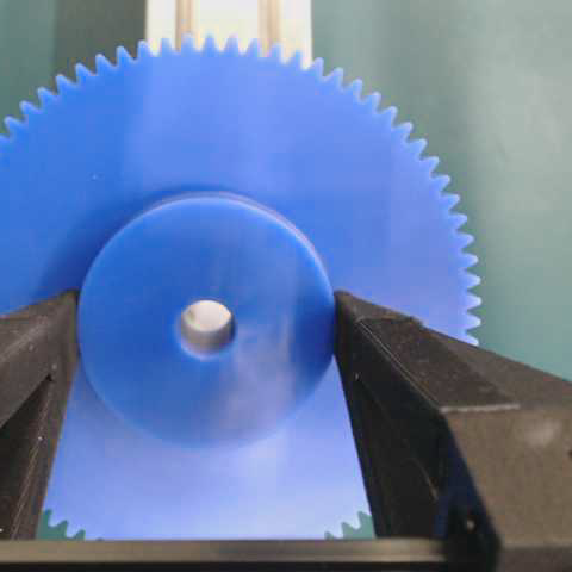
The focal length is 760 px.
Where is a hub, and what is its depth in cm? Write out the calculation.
Pixel: (216, 359)
Opposite edges: (79, 319), (333, 319)
Span in the image = 333 − 79 = 254 px
Real span ≈ 5.2 cm
Depth = focal length × real span / span in the image = 760 × 5.2 / 254 = 15.6 cm
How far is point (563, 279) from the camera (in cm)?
22.9
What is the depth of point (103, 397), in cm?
15.9
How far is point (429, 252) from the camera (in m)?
0.164
